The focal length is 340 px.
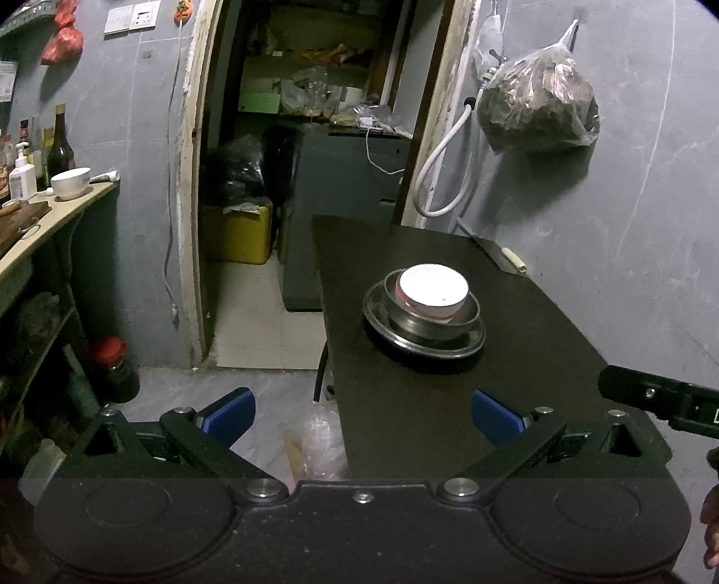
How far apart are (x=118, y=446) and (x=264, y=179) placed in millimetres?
1923

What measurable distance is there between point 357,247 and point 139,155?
72.4cm

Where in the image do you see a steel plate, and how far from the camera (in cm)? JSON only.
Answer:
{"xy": [396, 335], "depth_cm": 37.8}

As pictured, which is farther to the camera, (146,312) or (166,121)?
(146,312)

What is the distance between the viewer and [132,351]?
3.638ft

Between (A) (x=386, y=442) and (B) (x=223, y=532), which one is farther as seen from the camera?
(A) (x=386, y=442)

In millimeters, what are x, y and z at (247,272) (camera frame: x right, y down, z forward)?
(-679, -223, 1874)

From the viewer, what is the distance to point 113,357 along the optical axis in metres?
0.915

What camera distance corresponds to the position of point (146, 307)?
102.1 centimetres

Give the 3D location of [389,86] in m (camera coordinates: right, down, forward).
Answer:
(0.159, -1.365, 1.714)

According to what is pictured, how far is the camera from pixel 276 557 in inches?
1.57

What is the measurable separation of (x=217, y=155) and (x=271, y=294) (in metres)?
0.855

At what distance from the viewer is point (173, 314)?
107.2 cm

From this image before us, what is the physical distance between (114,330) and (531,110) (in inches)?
57.28

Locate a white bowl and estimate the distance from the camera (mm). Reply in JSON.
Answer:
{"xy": [434, 292], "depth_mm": 401}

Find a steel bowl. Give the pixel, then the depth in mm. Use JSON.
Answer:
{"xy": [427, 321], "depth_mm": 380}

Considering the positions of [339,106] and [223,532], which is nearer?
[223,532]

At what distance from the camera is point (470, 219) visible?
3.172 feet

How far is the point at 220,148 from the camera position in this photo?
1614mm

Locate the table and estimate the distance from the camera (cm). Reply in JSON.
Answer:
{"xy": [450, 404], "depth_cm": 35.2}

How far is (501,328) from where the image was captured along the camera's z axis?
505 millimetres
